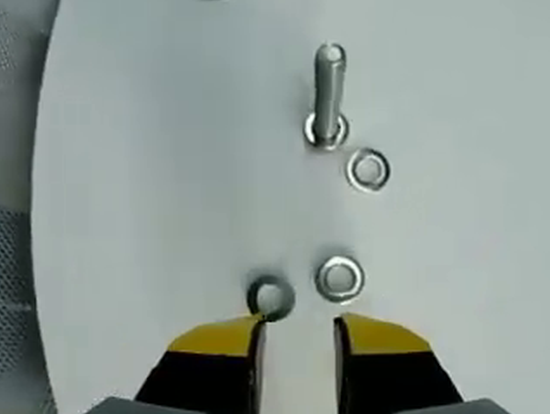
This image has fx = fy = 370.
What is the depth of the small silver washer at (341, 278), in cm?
14.3
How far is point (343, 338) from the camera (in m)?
0.089
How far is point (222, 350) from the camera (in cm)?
8.2
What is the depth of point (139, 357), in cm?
13.2
